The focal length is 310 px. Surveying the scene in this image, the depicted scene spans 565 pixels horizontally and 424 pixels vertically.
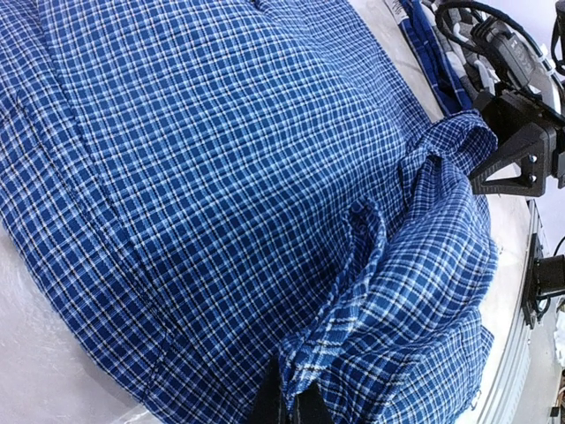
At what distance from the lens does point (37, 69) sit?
106 millimetres

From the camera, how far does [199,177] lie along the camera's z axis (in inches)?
5.73

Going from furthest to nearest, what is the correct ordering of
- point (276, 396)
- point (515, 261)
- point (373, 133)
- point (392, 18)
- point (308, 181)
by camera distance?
point (515, 261)
point (392, 18)
point (373, 133)
point (308, 181)
point (276, 396)

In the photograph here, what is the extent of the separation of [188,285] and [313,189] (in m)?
0.084

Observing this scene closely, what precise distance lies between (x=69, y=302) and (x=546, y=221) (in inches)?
32.78

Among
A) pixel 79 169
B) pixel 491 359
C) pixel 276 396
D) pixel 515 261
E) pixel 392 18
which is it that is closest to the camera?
pixel 276 396

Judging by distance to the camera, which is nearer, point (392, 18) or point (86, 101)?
point (86, 101)

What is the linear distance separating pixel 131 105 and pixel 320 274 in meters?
0.131

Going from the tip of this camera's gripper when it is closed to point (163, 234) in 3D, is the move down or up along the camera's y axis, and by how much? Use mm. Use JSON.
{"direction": "up", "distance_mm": 41}

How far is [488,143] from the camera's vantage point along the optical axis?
0.672 ft

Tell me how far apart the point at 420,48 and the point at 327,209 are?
11.06 inches

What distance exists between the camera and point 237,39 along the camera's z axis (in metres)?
0.162

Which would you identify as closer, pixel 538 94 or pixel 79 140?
pixel 79 140

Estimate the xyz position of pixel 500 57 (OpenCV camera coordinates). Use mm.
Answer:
(154, -110, 164)

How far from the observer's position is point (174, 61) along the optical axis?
0.148 m

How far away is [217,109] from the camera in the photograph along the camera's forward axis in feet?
0.508

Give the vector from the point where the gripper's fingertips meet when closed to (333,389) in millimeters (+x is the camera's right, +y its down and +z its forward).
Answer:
(18, 18, 13)

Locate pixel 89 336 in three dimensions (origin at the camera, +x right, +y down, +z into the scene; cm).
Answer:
(-8.0, 5.1, 10.5)

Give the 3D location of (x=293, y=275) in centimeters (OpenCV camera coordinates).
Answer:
(0.5, 3.2, 15.8)

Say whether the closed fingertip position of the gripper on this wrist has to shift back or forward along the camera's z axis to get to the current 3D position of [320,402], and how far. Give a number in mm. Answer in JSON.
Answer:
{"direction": "back", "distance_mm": 29}

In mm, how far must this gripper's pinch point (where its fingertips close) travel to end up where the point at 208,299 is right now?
57

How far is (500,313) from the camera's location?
12.18 inches

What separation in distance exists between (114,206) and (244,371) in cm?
9.6

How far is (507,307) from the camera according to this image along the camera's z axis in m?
0.328

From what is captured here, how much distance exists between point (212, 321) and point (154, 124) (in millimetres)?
98

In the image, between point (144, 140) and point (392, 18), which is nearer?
point (144, 140)

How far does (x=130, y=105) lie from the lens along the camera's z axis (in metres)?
0.135
